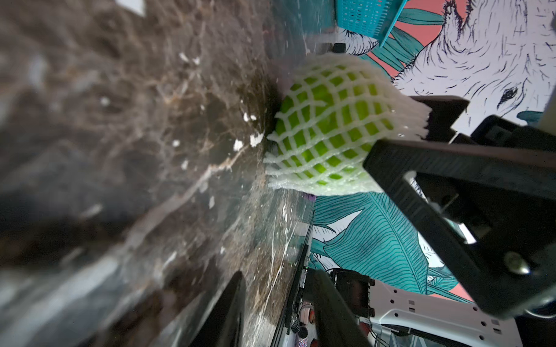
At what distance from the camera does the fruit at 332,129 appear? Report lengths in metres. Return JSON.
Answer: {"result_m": 0.104}
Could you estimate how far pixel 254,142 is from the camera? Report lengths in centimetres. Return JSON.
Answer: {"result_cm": 11.2}
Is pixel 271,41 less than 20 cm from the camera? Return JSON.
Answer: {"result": true}
